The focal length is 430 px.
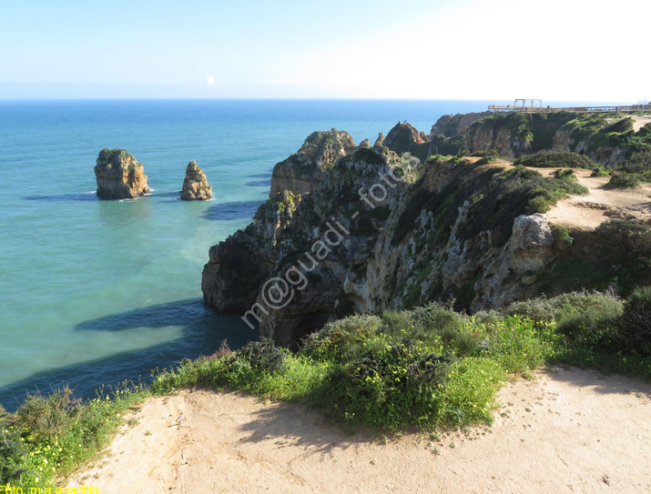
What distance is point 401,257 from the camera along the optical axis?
1055 inches

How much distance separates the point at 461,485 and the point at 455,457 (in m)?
0.70

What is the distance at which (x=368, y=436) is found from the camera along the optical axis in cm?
925

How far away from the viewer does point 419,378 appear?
9.59m

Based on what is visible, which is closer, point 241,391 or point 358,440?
point 358,440

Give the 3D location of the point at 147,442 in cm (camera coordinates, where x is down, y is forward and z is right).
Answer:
(439, 973, -400)

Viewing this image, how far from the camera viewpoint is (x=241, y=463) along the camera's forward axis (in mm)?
8829

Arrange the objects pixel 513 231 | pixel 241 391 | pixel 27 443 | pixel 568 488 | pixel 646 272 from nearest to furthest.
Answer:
pixel 568 488, pixel 27 443, pixel 241 391, pixel 646 272, pixel 513 231

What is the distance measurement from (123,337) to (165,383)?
99.3 ft

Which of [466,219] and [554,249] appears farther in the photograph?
[466,219]

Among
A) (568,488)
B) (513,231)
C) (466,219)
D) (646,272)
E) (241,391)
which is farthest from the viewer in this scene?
(466,219)

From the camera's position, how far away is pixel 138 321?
4246 centimetres

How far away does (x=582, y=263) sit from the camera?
615 inches

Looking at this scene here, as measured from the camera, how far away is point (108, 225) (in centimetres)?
7476

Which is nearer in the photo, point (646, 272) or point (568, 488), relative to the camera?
point (568, 488)

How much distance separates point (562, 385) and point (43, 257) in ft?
216

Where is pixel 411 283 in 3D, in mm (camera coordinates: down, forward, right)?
(1978, 23414, 4653)

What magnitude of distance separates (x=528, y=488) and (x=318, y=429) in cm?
430

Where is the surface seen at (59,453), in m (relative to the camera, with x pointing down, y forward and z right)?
(4.19, 8.83, -5.39)

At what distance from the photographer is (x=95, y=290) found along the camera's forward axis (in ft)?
162

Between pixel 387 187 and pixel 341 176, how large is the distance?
4367 mm

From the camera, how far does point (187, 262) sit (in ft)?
193

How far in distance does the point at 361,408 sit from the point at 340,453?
1203 millimetres
